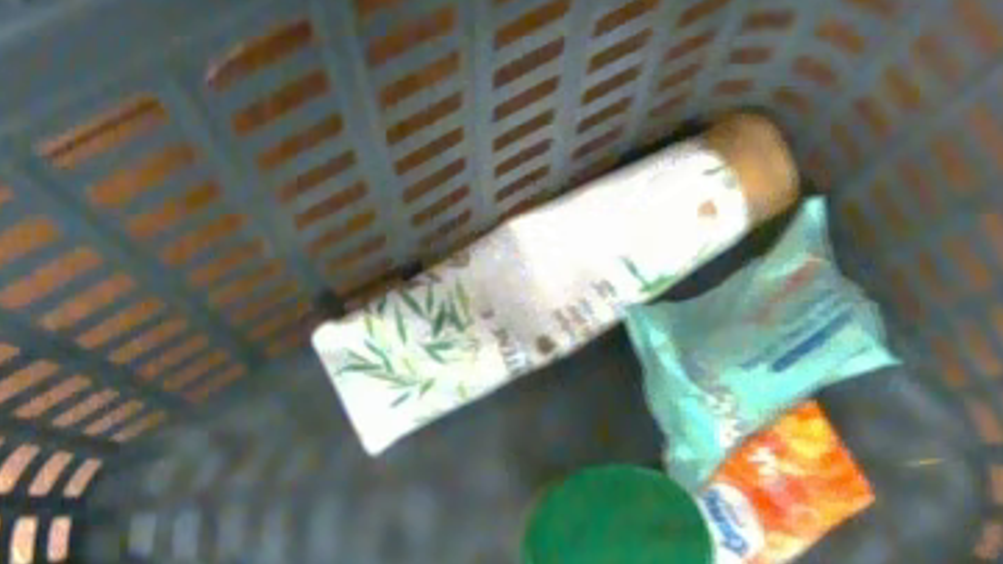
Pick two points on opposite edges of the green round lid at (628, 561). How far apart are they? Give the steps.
Real size ≈ 6.5 cm
Edge pixels: (523, 561), (712, 561)
Size in pixels = 712 - 523 = 189 px
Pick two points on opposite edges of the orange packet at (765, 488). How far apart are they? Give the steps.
Real size ≈ 4.9 cm
Edge pixels: (738, 451), (807, 545)
Size in pixels = sqrt((807 - 738)^2 + (545 - 451)^2) = 117 px
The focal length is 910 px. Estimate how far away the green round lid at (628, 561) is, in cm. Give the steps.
Depth = focal length * real size / size in pixels = 910 * 6.5 / 189 = 31.3 cm
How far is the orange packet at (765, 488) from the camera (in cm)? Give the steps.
Depth = focal length * real size / size in pixels = 910 * 4.9 / 117 = 38.1 cm
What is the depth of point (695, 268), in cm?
40.7
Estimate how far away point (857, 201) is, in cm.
38.8
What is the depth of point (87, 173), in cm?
19.8
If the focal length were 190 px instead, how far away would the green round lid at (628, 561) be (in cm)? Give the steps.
Depth = focal length * real size / size in pixels = 190 * 6.5 / 189 = 6.5 cm
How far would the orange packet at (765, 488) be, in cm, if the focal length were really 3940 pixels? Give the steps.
Depth = focal length * real size / size in pixels = 3940 * 4.9 / 117 = 165.0 cm
